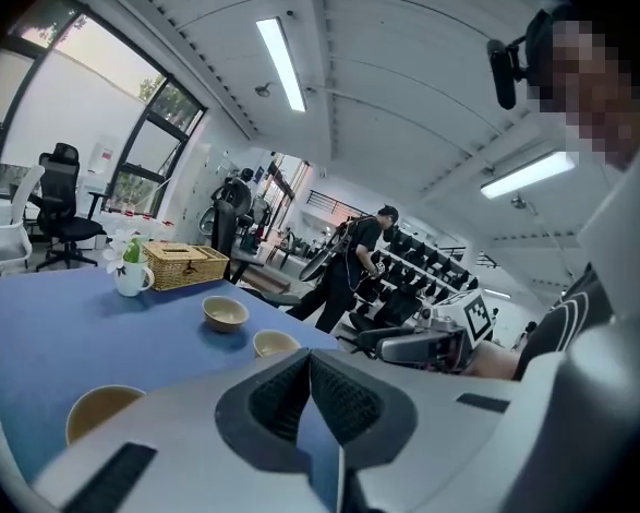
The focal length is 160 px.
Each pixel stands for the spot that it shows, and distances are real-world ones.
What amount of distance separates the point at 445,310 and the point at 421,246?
8.476 ft

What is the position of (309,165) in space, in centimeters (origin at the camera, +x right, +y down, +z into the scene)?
(-28.7, -268.8, 453.2)

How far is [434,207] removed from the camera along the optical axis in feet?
9.447

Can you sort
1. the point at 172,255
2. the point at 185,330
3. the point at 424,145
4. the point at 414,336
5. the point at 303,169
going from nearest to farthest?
the point at 414,336, the point at 185,330, the point at 172,255, the point at 424,145, the point at 303,169

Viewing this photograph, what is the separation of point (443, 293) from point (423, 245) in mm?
873

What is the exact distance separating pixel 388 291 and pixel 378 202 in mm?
2876

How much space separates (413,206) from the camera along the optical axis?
3.034 metres

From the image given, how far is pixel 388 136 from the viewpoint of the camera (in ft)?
6.659

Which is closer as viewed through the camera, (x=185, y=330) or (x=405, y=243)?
(x=185, y=330)

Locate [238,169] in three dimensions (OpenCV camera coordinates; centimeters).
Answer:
(-159.0, -175.8, 285.8)

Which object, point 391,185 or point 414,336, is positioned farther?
point 391,185

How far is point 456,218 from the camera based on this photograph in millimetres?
2776

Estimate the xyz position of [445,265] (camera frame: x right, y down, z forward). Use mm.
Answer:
(2061, 124, 2378)

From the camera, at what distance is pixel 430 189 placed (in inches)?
102.12

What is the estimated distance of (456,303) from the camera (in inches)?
7.46

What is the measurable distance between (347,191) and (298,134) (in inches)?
84.73

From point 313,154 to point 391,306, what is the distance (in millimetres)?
3112

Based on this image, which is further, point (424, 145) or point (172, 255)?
point (424, 145)

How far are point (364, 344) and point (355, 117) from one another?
271.9 cm

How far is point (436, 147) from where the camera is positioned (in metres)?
1.756

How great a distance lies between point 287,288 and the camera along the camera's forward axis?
2.915 meters

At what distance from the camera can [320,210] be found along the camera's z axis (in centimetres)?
458.2

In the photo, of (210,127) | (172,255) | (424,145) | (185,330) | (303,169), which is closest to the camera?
(185,330)
